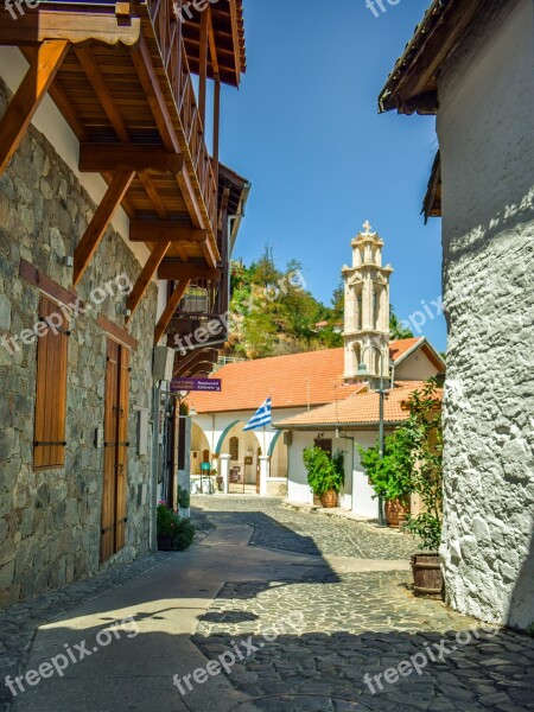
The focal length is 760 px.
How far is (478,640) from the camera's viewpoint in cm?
580

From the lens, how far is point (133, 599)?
6.66m

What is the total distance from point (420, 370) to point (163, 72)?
28815 millimetres

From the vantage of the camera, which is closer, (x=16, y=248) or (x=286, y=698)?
(x=286, y=698)

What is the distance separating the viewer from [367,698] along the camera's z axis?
170 inches

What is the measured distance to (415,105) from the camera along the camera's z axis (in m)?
8.45

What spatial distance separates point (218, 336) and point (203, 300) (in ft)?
2.83

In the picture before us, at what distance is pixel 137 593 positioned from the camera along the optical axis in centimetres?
697

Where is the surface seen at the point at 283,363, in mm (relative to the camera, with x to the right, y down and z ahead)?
(836, 402, 39656)

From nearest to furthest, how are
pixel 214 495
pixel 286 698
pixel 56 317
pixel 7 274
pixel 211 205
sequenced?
pixel 286 698, pixel 7 274, pixel 56 317, pixel 211 205, pixel 214 495

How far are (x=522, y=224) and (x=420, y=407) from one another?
3.20 m

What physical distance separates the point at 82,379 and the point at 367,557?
706 centimetres

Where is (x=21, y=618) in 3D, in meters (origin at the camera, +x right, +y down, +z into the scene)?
(-1.75, 1.88, 5.43)

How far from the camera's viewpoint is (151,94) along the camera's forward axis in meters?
5.82

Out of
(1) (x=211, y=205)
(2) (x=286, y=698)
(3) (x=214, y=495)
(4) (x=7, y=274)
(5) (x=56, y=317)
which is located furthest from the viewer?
(3) (x=214, y=495)

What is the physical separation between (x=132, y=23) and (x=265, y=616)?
4731 millimetres

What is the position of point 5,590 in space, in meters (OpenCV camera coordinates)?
(-1.89, 1.69, 5.50)

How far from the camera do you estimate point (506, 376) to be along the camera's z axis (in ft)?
20.9

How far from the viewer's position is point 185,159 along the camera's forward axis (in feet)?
23.6

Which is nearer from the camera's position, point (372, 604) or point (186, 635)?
point (186, 635)

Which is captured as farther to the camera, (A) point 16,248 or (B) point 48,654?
(A) point 16,248

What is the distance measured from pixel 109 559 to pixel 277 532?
8.39 metres

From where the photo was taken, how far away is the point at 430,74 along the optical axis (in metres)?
8.02
